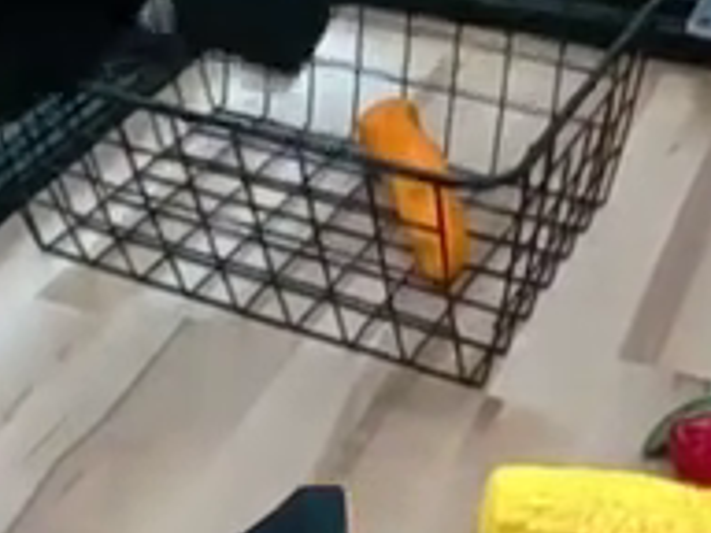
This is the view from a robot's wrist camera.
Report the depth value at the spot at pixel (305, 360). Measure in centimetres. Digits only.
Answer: 52.5
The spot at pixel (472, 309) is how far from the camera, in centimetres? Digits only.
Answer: 54.8
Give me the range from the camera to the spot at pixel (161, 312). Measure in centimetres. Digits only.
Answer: 55.6
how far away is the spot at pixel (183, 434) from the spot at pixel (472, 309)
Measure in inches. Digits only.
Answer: 5.7
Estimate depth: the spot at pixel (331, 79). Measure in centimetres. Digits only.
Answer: 73.1
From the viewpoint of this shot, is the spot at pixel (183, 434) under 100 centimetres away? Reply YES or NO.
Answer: YES.
